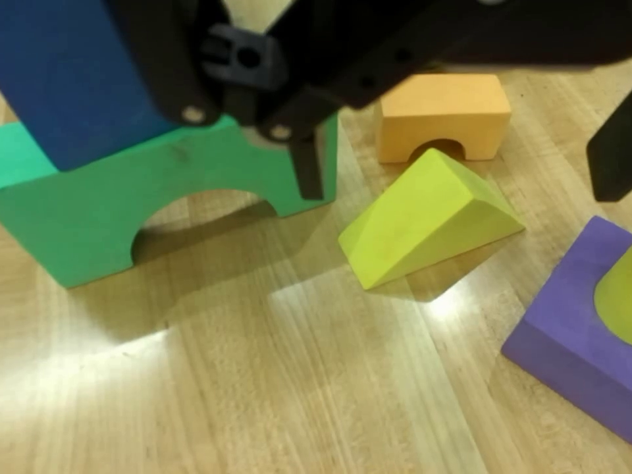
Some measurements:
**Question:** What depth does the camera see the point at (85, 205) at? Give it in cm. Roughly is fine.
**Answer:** 20 cm.

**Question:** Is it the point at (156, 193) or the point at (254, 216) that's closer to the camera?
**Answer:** The point at (156, 193).

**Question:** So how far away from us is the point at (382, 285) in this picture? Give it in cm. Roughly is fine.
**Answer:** 23 cm.

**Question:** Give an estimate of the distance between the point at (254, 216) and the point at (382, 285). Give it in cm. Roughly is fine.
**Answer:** 8 cm.

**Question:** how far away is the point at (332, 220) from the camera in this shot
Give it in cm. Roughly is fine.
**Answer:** 26 cm.

